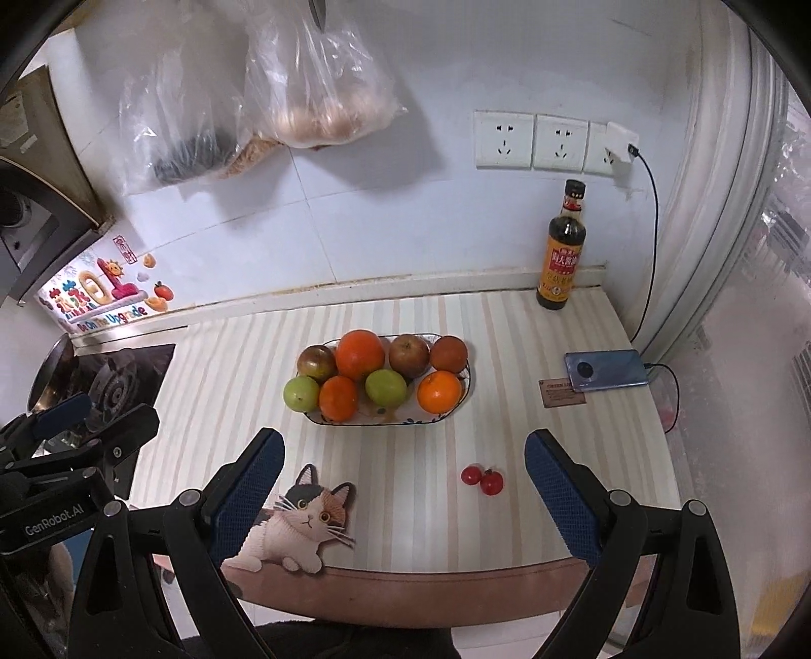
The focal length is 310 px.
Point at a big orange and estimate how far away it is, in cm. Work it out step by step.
Position in the image: (440, 390)
Endpoints: (423, 408), (456, 375)
Apparent size = sqrt((456 - 423)**2 + (408 - 375)**2) = 47 px
Real size ~ 6.3 cm
Distance = focal length * real size / apparent size = 310 * 6.3 / 47 = 41.6 cm
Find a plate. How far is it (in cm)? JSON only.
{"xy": [409, 412], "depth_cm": 45.0}
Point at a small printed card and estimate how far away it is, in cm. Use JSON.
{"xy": [556, 392], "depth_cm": 44.5}
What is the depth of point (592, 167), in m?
0.368
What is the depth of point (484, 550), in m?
0.326
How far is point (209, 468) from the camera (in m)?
0.432
